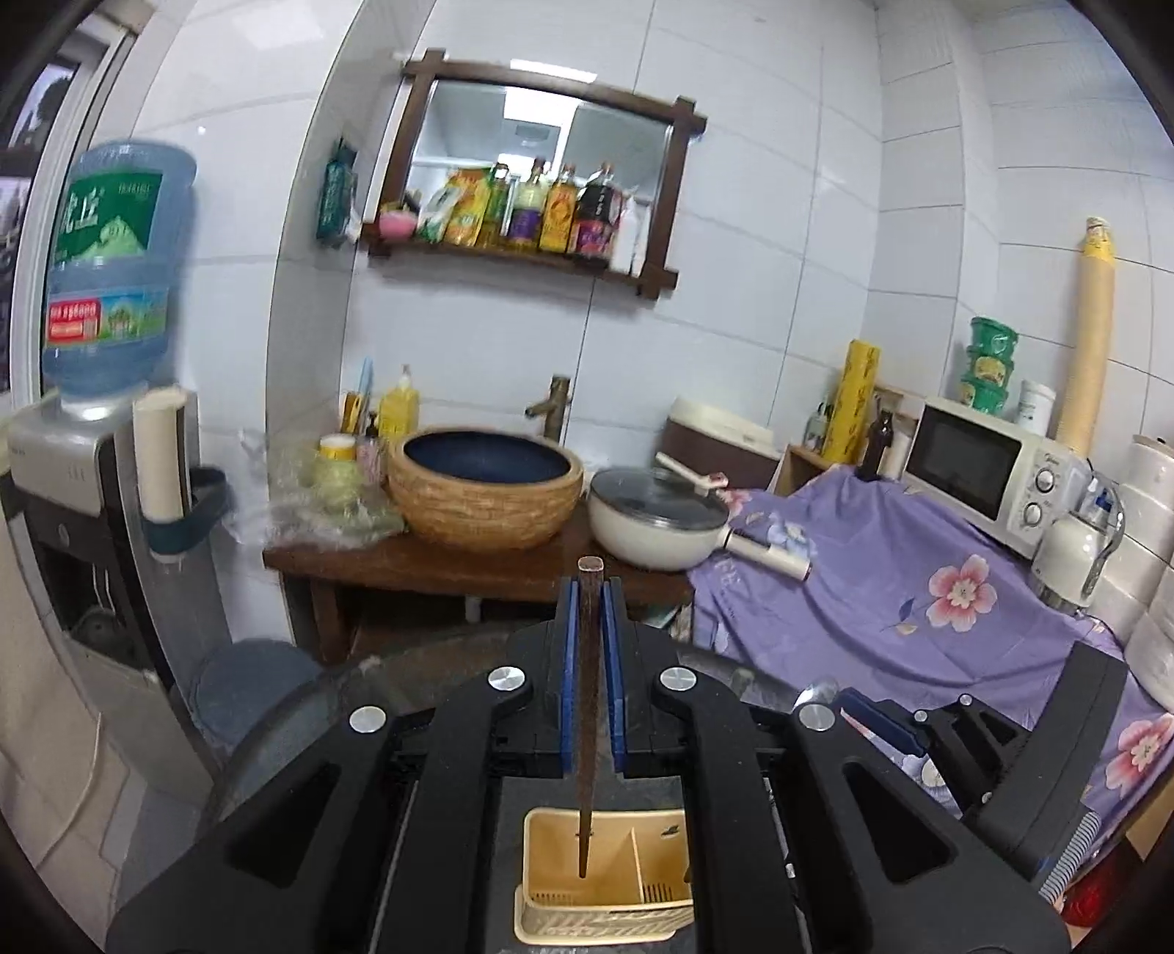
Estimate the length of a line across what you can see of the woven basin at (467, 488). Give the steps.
Actual size: about 33.7 cm
Opposite edges: (389, 476), (575, 504)
Apparent size = sqrt((575 - 389)^2 + (504 - 476)^2) = 188 px
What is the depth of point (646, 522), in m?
0.774
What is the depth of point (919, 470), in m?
0.898
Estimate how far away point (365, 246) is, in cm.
87.7
